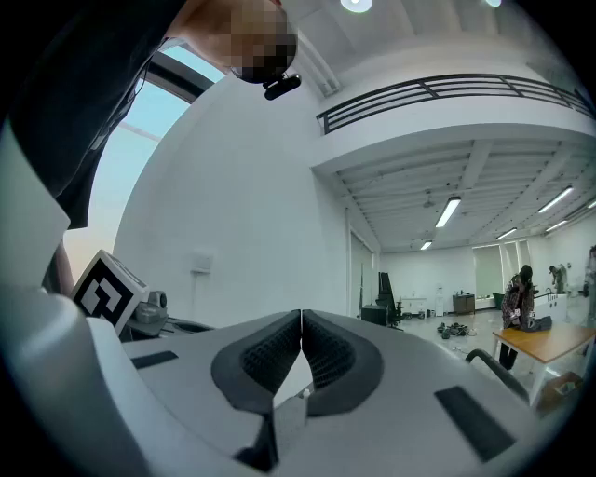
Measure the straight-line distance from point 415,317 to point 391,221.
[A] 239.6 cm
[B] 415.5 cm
B
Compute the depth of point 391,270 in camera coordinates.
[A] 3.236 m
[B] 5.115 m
B
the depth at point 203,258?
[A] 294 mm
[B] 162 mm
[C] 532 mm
C
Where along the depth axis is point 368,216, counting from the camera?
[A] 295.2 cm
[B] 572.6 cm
A
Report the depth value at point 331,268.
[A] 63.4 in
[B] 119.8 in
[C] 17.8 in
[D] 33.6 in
A
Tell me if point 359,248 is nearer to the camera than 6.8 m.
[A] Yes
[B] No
A
